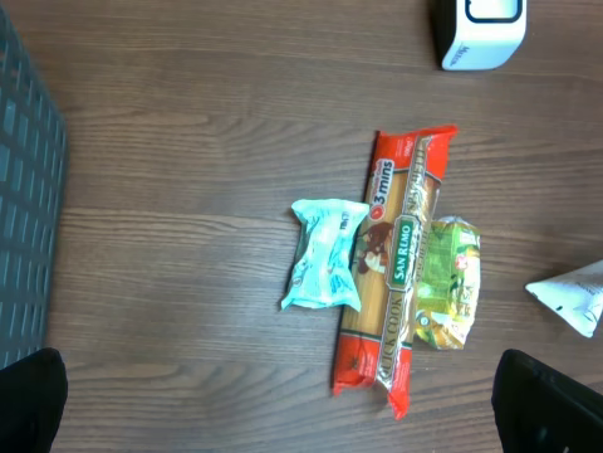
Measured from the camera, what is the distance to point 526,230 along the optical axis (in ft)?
1.67

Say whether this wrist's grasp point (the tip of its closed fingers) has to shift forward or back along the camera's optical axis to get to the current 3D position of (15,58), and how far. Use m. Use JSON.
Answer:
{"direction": "forward", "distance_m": 0.206}

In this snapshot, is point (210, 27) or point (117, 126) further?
point (210, 27)

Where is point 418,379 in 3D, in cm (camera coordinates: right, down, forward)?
(12.6, 16.5, 44.8)

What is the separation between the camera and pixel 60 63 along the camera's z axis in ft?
1.55

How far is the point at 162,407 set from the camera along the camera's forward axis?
405 mm

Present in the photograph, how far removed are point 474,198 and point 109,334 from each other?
1.462 feet

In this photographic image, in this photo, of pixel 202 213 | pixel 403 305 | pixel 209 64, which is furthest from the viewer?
pixel 209 64

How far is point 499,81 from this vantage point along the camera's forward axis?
0.56 m

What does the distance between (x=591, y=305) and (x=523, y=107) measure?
264 millimetres

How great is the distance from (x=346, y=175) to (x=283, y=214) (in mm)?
90

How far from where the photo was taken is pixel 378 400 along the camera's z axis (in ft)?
1.43

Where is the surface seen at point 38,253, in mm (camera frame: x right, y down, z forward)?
(-248, 26, 367)

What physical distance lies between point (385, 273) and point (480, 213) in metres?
0.17

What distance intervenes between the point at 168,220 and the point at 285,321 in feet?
0.56

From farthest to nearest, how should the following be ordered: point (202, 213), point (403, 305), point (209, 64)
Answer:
1. point (209, 64)
2. point (202, 213)
3. point (403, 305)

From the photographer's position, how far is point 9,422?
2.94 inches

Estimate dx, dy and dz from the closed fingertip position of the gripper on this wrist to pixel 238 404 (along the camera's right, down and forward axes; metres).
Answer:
(-0.059, 0.150, 0.321)

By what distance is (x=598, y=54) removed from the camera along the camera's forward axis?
590mm

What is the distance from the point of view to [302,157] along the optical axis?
48.9 centimetres

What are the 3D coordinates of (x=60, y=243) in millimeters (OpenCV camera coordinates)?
(-262, 19, 426)

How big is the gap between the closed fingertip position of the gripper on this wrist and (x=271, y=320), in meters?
0.35

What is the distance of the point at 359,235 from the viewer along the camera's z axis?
45.2cm

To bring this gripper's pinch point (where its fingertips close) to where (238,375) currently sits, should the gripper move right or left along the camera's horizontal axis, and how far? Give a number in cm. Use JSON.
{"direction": "left", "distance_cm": 6.0}

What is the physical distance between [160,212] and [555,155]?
498mm

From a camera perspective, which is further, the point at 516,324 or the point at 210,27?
the point at 210,27

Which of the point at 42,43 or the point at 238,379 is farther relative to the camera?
the point at 42,43
